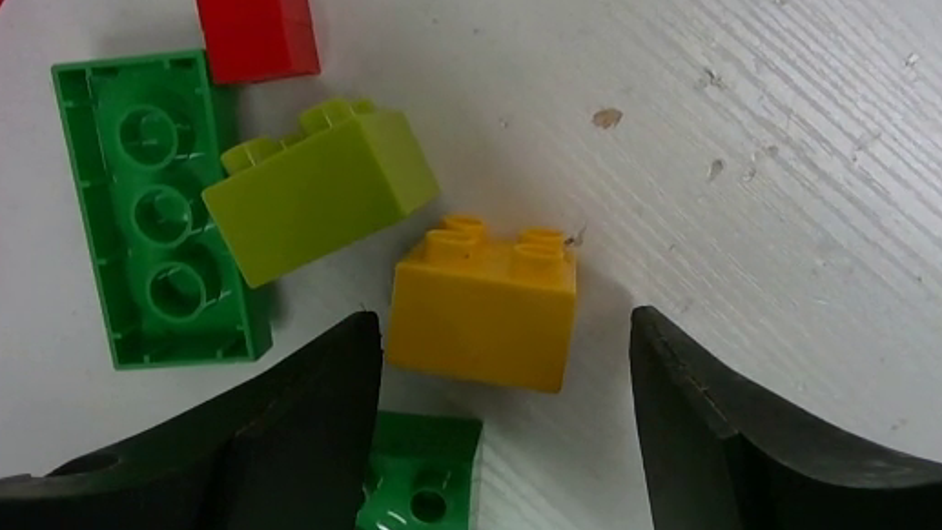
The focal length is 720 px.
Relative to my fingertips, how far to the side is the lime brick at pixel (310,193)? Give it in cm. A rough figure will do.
Left: 3 cm.

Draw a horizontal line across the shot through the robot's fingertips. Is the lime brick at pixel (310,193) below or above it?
Above.

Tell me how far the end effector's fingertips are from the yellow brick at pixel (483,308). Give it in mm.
26 mm.

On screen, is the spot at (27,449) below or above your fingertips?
Below.

